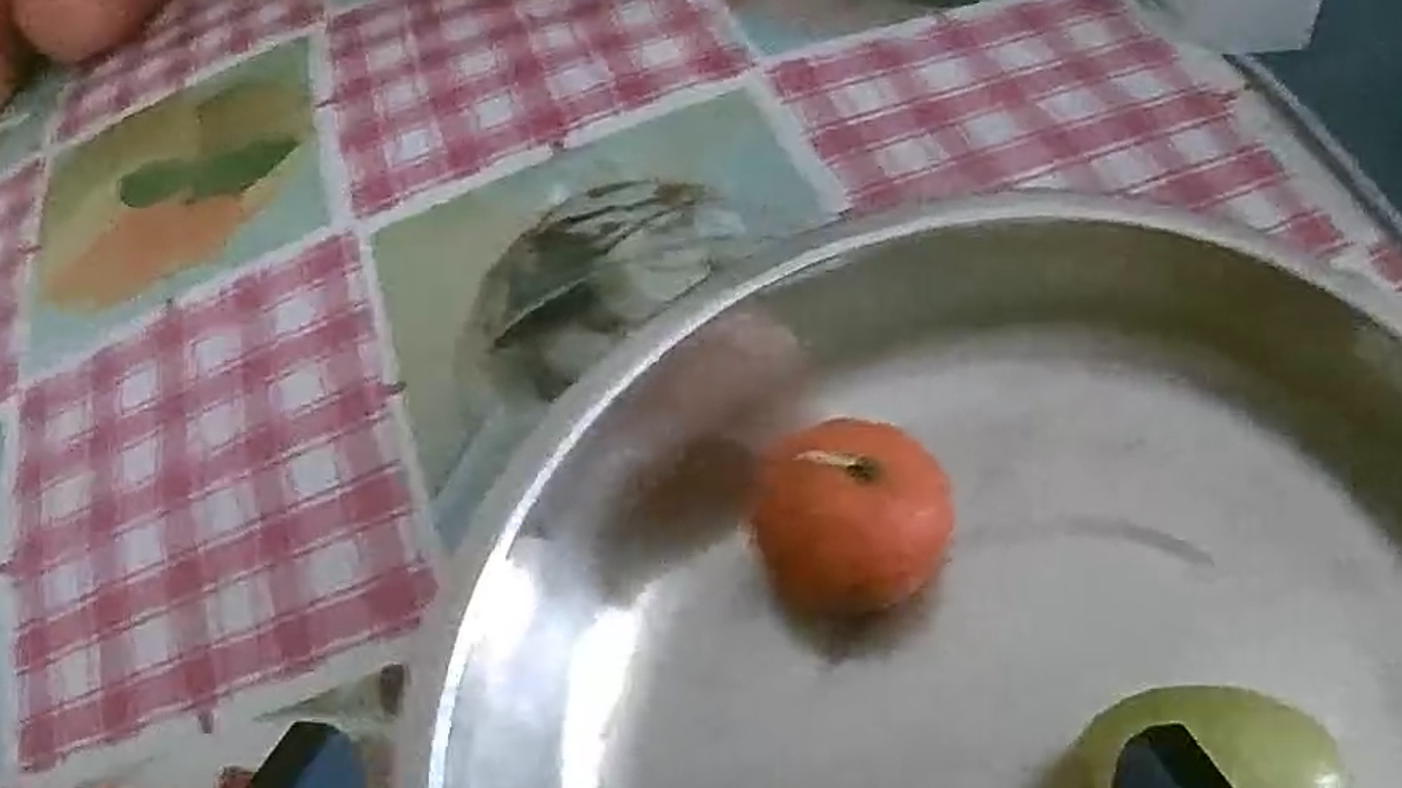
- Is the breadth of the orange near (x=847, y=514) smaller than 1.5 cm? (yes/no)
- no
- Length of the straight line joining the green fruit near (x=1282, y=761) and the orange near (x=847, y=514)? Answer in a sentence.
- The green fruit near (x=1282, y=761) and the orange near (x=847, y=514) sit about 8.4 cm from each other.
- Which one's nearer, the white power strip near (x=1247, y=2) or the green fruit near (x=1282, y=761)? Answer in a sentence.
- Depth-wise, of the white power strip near (x=1247, y=2) and the green fruit near (x=1282, y=761), the nearer is the green fruit.
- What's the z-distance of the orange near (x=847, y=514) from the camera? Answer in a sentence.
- From the lens, the orange near (x=847, y=514) is about 16.8 cm away.
